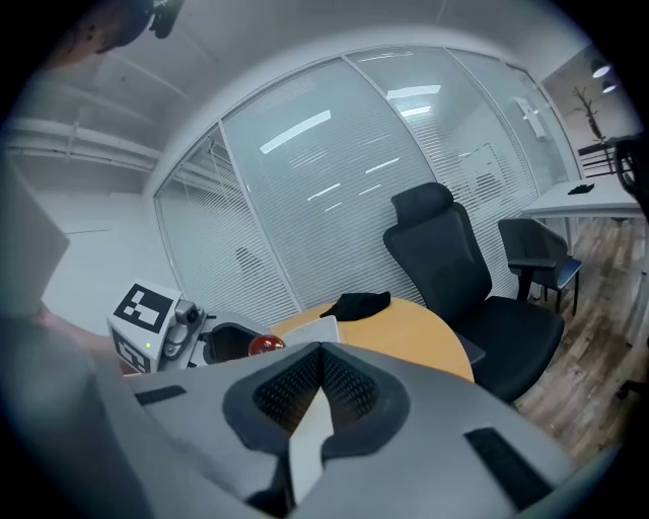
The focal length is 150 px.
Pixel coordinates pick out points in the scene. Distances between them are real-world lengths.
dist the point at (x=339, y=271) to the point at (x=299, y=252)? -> roughly 0.244 m
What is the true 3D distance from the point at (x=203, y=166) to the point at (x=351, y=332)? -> roughly 1.444 m
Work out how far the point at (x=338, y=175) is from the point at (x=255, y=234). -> They're about 0.588 m apart.
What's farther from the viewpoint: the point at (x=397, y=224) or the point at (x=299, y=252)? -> The point at (x=299, y=252), it's more distant.
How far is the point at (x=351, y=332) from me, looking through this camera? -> About 0.471 m.
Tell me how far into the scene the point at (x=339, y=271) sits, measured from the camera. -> 0.835 m, roughly.
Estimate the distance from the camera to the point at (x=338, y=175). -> I'd estimate 0.760 m.
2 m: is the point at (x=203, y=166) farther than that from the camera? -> No
